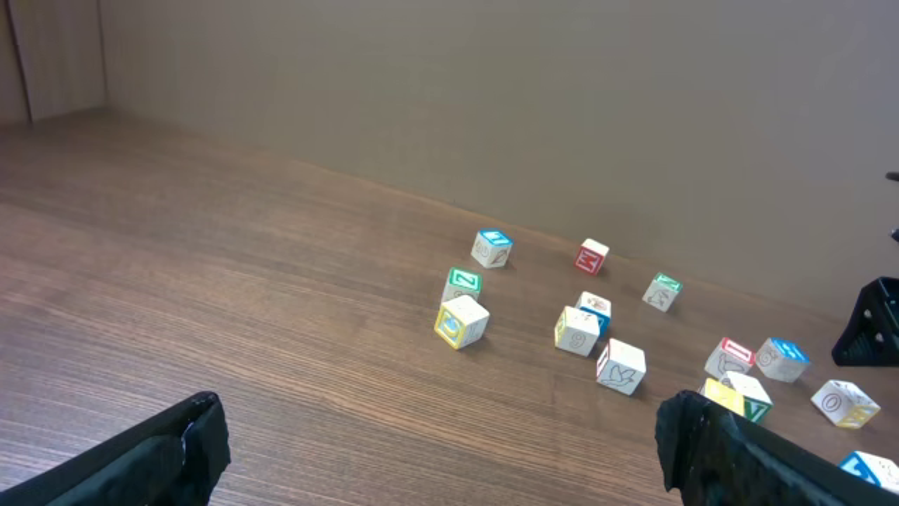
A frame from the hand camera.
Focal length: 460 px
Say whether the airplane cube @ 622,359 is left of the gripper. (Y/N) N.
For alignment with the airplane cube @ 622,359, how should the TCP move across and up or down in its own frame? Right 5.6 inches, down 6.7 inches.
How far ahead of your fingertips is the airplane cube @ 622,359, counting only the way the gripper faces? Approx. 9.0 inches.
